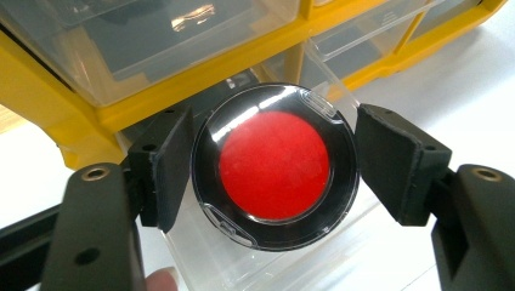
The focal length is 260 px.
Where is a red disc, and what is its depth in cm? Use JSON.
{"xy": [273, 159], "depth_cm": 8.9}
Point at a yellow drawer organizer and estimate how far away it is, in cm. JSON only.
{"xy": [80, 123], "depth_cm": 10.9}
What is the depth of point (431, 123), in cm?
25.1
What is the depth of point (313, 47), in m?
0.158
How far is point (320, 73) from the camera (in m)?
0.156
